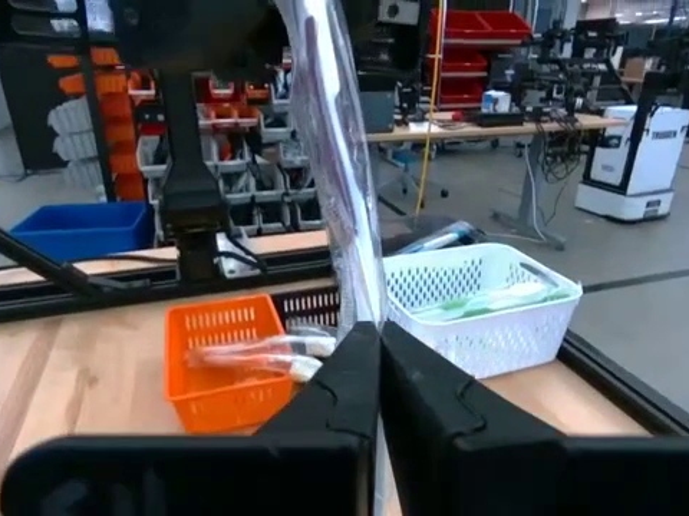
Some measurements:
Prompt: Less than 52 inches between the lens and the point at x=3, y=314? Yes or no?
Response: yes

Prompt: Find the distance between the point at x=203, y=369 and the point at x=662, y=125. Roughly is fine. Don't use digits.
Response: one hundred forty-four inches

Prompt: How much depth separates the point at x=224, y=287 from the point at x=78, y=242? Roughly is fine. Don't use digits.
Response: fifty-two inches

